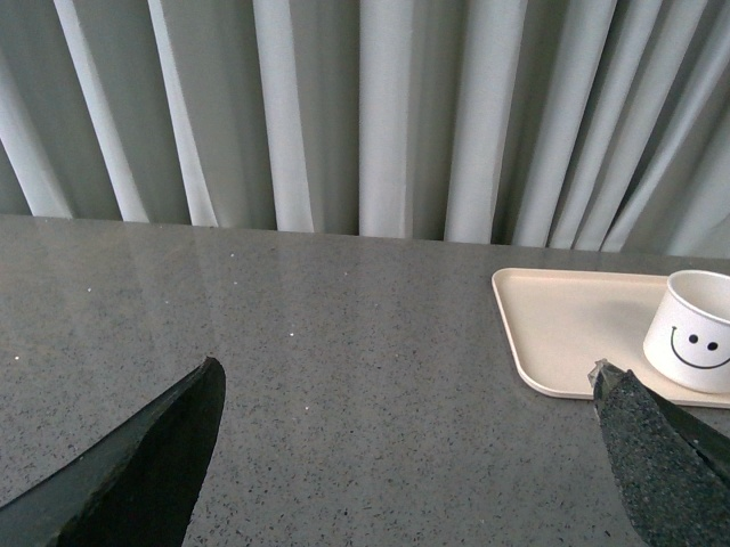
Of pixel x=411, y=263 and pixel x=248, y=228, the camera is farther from pixel x=248, y=228.
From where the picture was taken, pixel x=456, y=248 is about 67 centimeters away.
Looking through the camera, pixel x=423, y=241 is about 69 centimeters away.
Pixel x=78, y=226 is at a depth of 72 centimeters.
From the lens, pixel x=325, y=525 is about 31 centimeters away.
